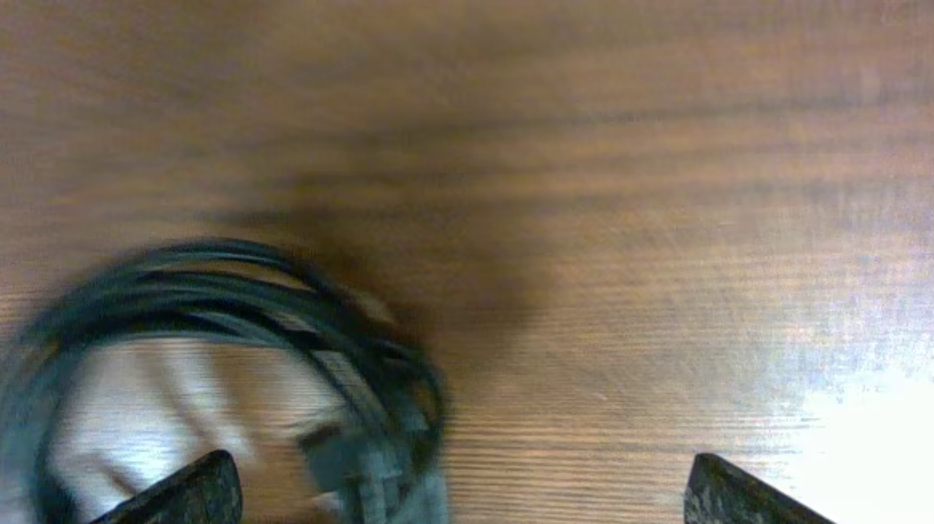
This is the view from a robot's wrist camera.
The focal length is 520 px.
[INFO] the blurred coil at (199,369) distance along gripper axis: 8.2 cm
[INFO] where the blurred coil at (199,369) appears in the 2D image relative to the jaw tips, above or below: above
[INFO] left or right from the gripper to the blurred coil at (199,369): left
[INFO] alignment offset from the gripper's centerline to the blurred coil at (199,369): left 9.4 cm and down 3.2 cm
